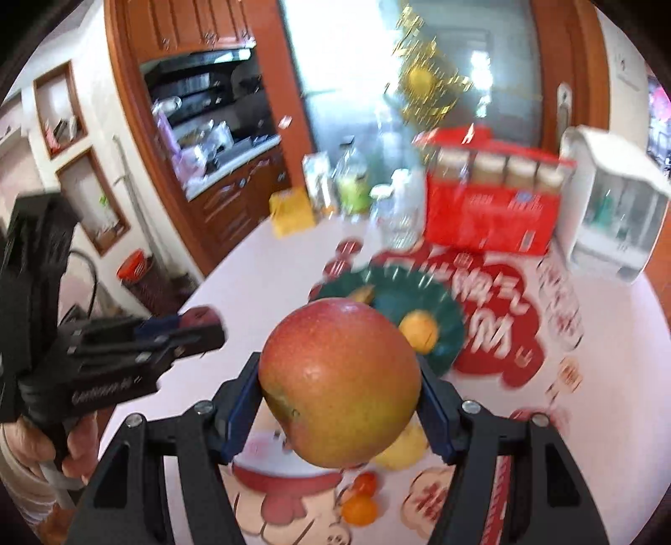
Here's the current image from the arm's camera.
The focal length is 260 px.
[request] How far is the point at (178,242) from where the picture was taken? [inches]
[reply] 48.1
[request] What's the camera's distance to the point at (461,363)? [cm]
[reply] 31.6
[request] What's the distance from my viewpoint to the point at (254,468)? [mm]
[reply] 258
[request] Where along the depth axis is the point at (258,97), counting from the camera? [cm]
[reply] 161.4
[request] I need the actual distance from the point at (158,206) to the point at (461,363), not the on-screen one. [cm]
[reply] 143.0
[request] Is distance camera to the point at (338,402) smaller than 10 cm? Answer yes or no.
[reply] yes
